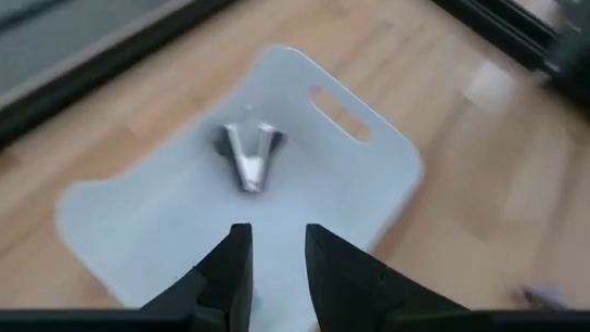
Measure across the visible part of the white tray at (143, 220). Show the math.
Actual size ≈ 17.9 cm
Opposite edges: (178, 277), (325, 73)
Size in the image = √((325 - 178)² + (277 - 73)²) = 251 px
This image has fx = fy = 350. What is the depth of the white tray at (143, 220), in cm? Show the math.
Depth = focal length × actual size / size in the image = 350 × 17.9 / 251 = 25.0 cm
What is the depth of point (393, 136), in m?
0.241
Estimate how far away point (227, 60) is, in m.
0.344
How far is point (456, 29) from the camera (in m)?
0.445
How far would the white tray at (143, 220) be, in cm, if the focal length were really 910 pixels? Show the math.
Depth = focal length × actual size / size in the image = 910 × 17.9 / 251 = 64.9 cm
